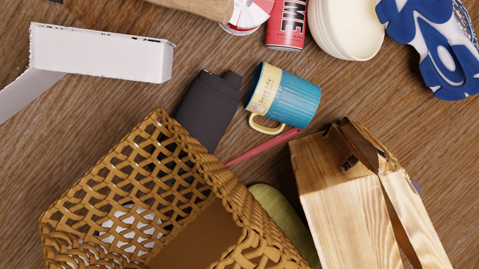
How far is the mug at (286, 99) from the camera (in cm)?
63.9
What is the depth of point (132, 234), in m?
0.638
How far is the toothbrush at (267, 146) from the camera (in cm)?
67.7
